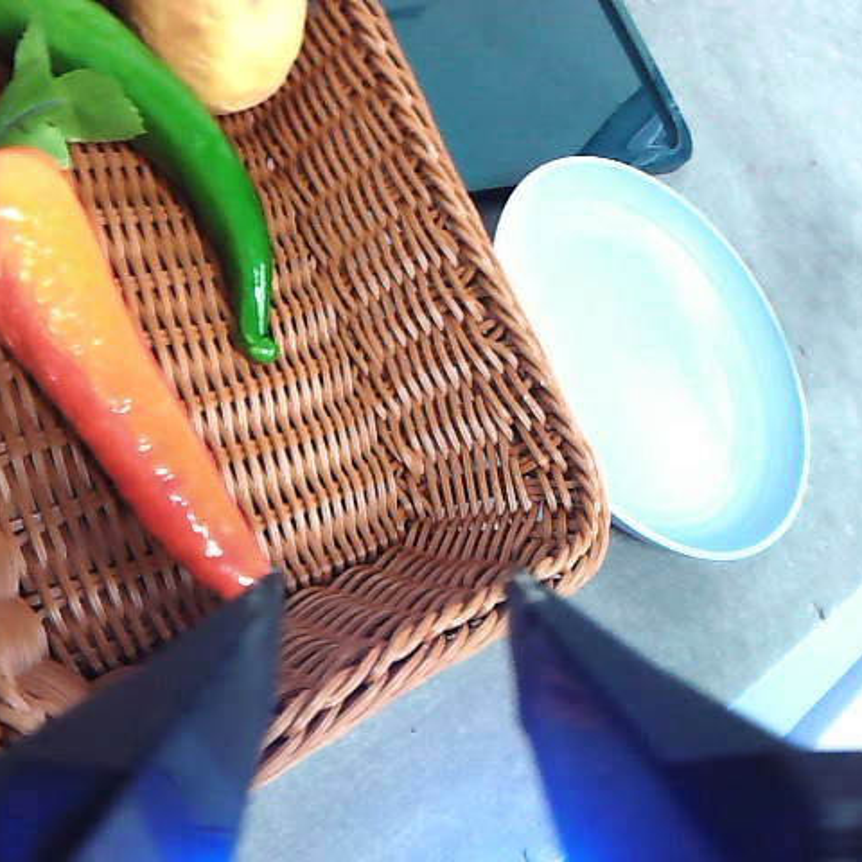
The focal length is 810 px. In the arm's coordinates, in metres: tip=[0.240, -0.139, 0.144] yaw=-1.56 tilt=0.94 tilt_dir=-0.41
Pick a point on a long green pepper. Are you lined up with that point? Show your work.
Long green pepper: pixel (176, 146)
Going straight down, the gripper lands at: (402, 627)
Error right in the picture ≈ -0.029 m
Error up in the picture ≈ 0.170 m
Picture right, in the arm's axes = (cos(yaw), sin(yaw)) = (cos(-1.56), sin(-1.56)) = (0.011, -1.000)
Picture up, in the arm's axes = (-sin(yaw), cos(yaw)) = (1.000, 0.011)
Move = error right × picture right + error up × picture up = -0.029 × (0.011, -1.000) + 0.170 × (1.000, 0.011) = (0.170, 0.031) m
Target = tip + move = (0.240, -0.139) + (0.170, 0.031) = (0.410, -0.108) m
Length of the move = √(0.170² + 0.031²) = 0.173 m
Lined up (within 0.02 m)? 0.173 ≥ 0.02, so no
